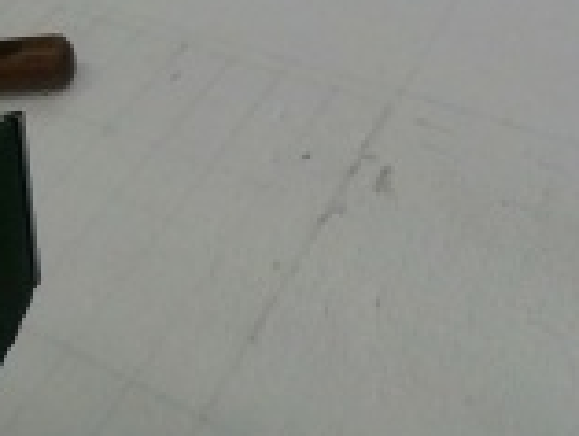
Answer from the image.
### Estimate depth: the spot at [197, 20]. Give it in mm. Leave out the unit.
291

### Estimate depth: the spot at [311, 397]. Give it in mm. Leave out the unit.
193

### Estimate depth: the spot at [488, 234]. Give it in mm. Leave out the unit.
223

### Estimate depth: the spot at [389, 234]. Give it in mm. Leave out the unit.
223

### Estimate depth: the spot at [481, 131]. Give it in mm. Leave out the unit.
248

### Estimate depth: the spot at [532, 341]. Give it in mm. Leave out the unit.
201

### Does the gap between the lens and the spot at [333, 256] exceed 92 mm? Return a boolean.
true

